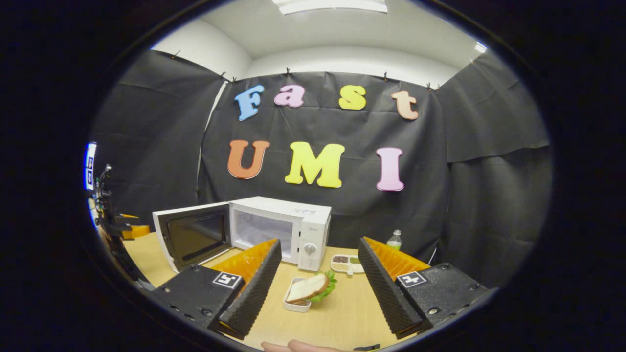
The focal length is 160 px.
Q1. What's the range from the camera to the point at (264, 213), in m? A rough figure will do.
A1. 0.57

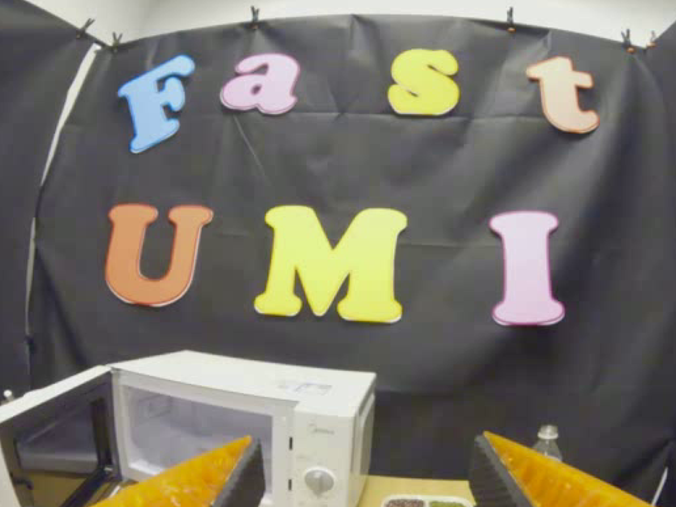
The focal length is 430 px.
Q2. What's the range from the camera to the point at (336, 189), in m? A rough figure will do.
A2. 1.04

